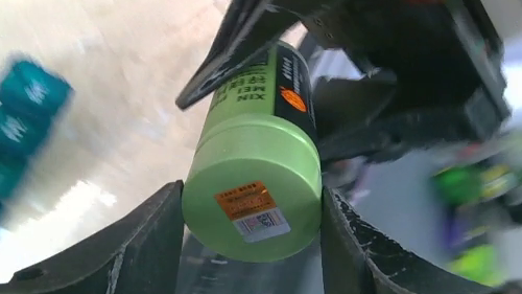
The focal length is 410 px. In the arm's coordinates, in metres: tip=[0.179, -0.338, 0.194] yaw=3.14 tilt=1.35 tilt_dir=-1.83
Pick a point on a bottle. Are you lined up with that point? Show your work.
Bottle: at (252, 188)
Where the gripper would land if lowered vertically: (251, 192)
Gap right in the picture ≈ -0.010 m
Gap up in the picture ≈ -0.002 m
Picture right, in the arm's axes = (cos(yaw), sin(yaw)) = (cos(3.14), sin(3.14)) = (-1.000, 0.002)
Picture up, in the arm's axes = (-sin(yaw), cos(yaw)) = (-0.002, -1.000)
Move = gap right * picture right + gap up * picture up = -0.010 * (-1.000, 0.002) + (-0.002) * (-0.002, -1.000) = (0.010, 0.002) m
Target = tip + move = (0.179, -0.338) + (0.010, 0.002) = (0.189, -0.336) m
Distance to move = sqrt(0.010^2 + 0.002^2) = 0.010 m
Lined up (within 0.02 m)? 0.010 < 0.02, so yes
